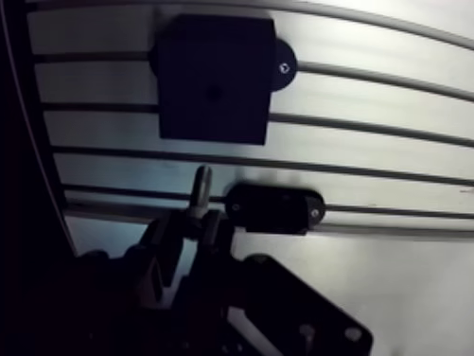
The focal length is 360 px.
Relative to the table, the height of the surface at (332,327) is 23.8 cm.
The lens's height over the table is 29.0 cm.
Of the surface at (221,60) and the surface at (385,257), the surface at (221,60) is higher.
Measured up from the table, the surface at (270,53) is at 7.2 cm.
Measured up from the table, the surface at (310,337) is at 24.1 cm.
